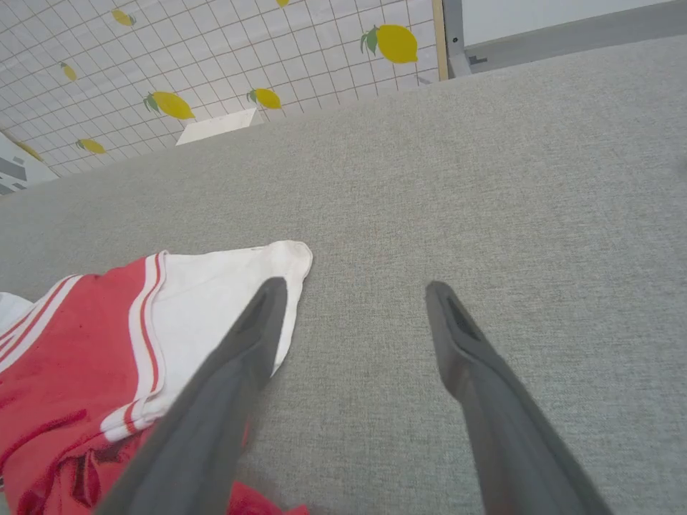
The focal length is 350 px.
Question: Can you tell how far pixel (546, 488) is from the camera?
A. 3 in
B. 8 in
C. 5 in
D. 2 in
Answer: D. 2 in

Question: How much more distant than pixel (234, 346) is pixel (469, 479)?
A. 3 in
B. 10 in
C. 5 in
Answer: A. 3 in

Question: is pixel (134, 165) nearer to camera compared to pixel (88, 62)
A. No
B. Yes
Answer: B. Yes

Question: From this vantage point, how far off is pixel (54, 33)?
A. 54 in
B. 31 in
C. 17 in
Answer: B. 31 in

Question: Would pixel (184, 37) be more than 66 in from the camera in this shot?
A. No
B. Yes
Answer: A. No

